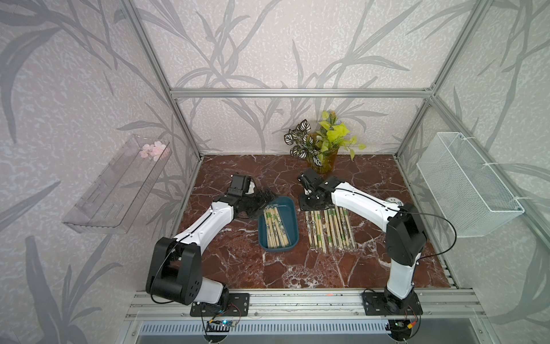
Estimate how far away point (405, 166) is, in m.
1.228
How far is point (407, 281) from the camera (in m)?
0.588
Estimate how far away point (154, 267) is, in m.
0.437
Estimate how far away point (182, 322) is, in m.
0.721
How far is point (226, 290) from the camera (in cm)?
67.8
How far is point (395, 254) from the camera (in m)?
0.511
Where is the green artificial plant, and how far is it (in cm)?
(330, 135), 97.9 cm
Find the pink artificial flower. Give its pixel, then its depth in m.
(154, 151), 0.777 m
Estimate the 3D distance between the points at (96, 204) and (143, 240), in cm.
27.0
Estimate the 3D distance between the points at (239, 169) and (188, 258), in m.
0.767
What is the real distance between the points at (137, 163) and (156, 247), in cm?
46.7
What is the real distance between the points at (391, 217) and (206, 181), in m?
0.911
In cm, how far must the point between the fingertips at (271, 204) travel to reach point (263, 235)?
15.0
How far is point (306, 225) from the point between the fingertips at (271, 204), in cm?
19.8
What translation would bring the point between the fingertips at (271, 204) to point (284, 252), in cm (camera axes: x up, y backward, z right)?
-19.8, -0.2, 5.7
